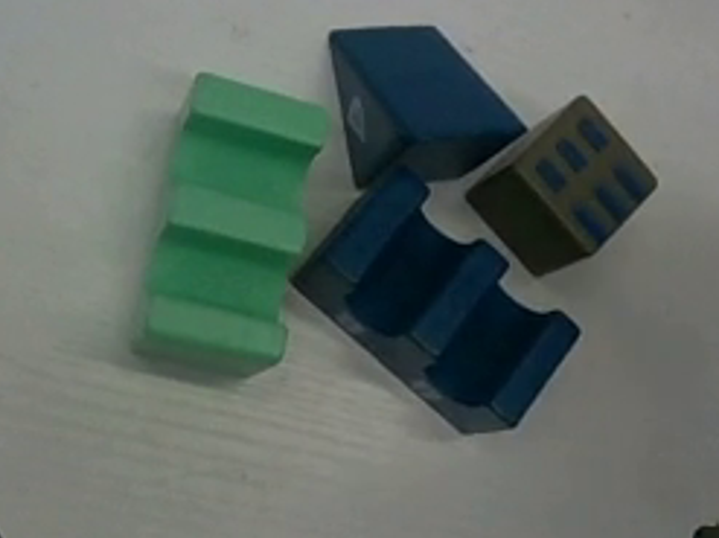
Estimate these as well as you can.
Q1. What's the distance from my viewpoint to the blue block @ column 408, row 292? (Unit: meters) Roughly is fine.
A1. 0.27 meters

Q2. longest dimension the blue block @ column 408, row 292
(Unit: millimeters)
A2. 60 millimeters

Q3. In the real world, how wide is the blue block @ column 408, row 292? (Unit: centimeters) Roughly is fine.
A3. 4 centimeters

